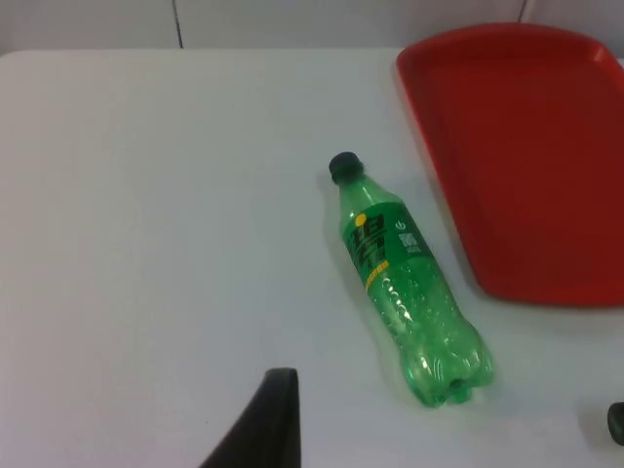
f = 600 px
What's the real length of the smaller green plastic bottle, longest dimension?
About 9.5 inches
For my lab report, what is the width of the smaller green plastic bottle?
About 2.3 inches
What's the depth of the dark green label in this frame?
About 18.2 inches
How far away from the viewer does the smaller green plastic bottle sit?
About 17.6 inches
